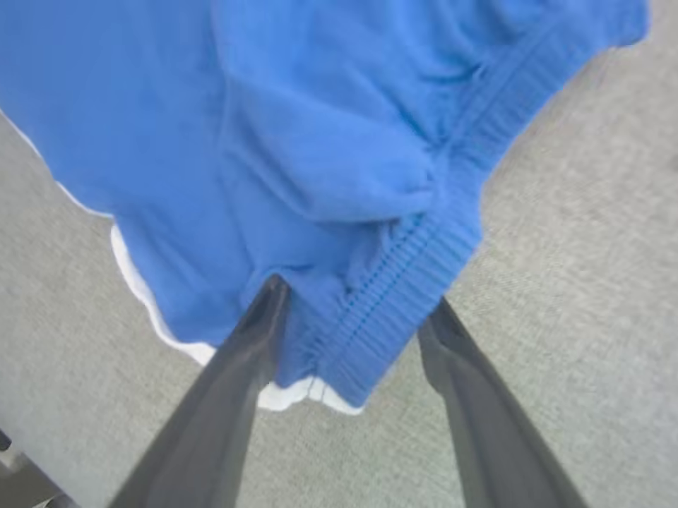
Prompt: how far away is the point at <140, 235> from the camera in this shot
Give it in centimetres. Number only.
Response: 13.1

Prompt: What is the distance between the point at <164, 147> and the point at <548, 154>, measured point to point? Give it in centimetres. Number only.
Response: 14.9

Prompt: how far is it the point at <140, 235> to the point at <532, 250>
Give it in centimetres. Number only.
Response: 14.8

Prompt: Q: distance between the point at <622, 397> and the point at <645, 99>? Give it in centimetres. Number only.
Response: 11.8

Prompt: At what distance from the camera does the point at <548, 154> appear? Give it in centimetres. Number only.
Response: 13.7

